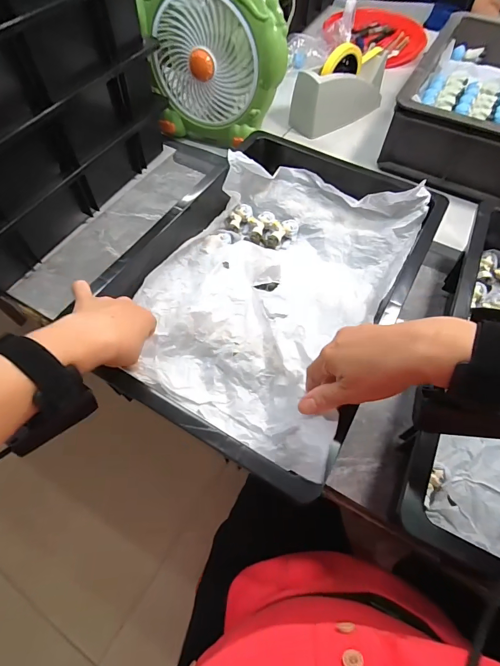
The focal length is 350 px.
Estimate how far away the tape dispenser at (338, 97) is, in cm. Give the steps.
Edge pixels: (288, 121), (387, 56)
Physical size ≈ 23.4 cm
Apparent size = √((387 − 288)² + (121 − 56)²) = 118 px
Depth = focal length × physical size ÷ apparent size = 350 × 23.4 ÷ 118 = 69.4 cm
